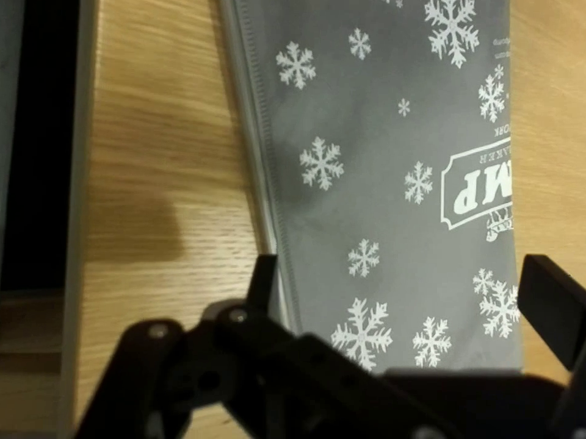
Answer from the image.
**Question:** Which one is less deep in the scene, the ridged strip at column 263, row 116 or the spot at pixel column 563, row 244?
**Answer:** the ridged strip at column 263, row 116

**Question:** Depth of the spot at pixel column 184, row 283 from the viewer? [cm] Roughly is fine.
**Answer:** ~19 centimetres

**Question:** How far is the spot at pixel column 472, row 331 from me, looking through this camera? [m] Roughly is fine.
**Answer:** ~0.29 metres

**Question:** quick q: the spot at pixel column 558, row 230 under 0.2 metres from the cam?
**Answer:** nope

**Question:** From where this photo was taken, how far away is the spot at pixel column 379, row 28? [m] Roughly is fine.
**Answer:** ~0.21 metres

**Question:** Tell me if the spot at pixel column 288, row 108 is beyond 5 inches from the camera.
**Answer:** yep

